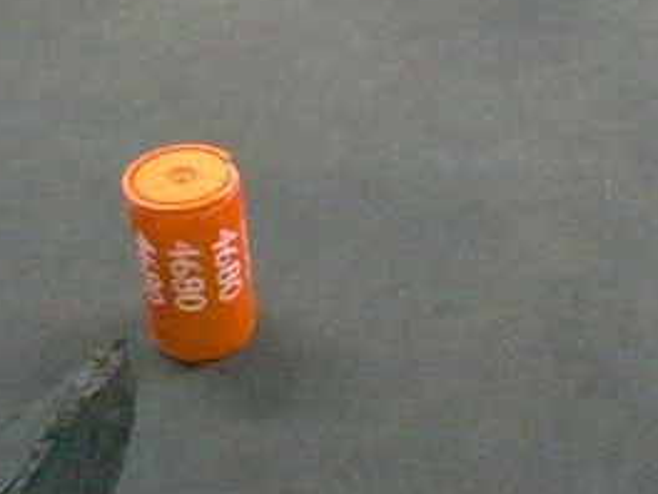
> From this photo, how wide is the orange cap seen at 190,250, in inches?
1.7 inches
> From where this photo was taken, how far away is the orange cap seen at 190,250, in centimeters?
38.6 centimeters
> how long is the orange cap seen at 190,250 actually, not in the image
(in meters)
0.090 meters
